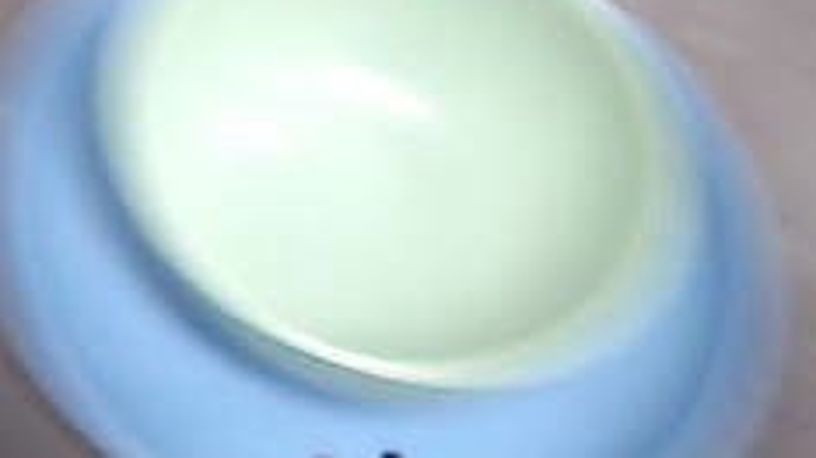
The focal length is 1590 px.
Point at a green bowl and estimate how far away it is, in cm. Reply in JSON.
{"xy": [383, 131], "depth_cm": 44.1}
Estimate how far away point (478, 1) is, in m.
0.43
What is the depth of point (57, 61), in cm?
42.3
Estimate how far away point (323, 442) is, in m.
0.39
